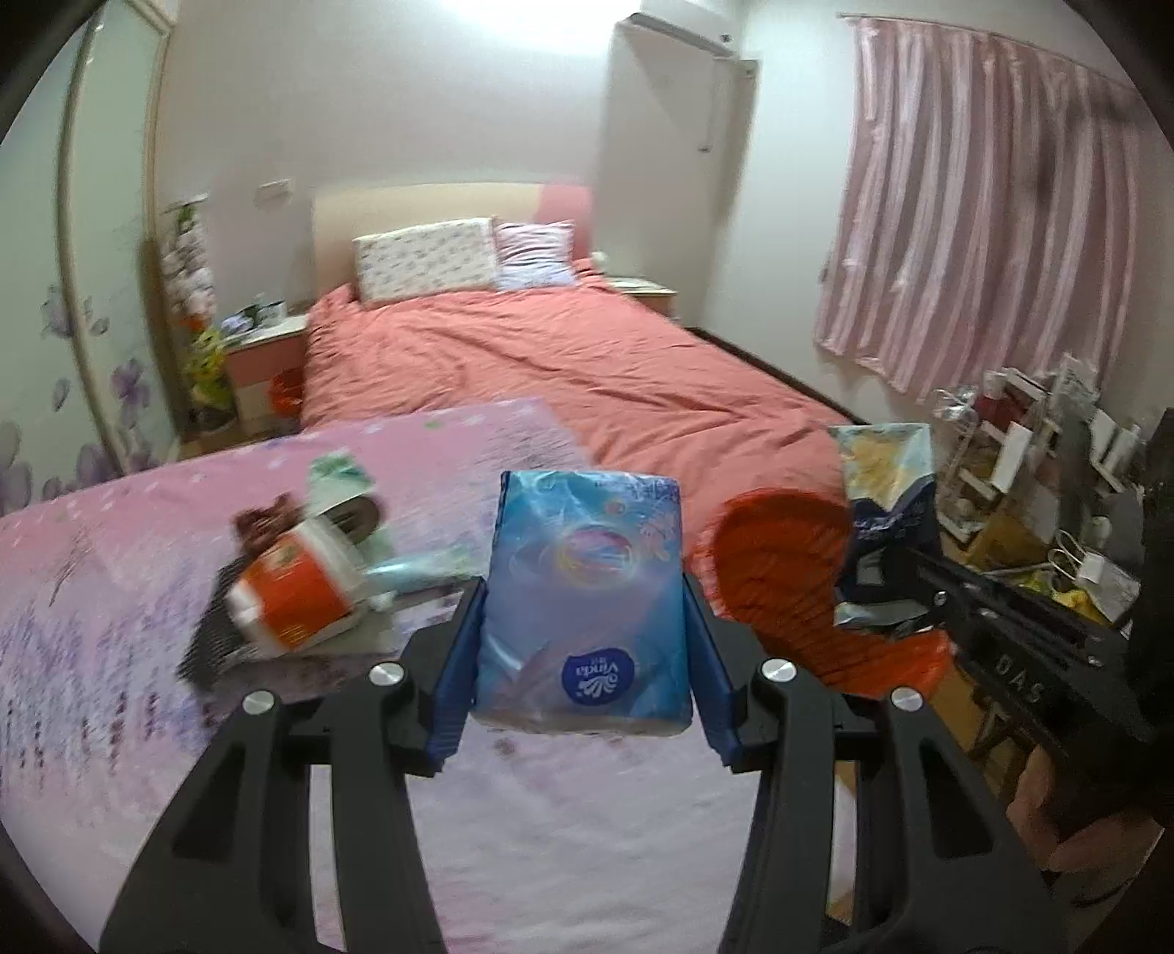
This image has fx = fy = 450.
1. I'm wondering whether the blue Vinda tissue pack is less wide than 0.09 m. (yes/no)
Yes.
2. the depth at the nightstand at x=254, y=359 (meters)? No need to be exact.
1.56
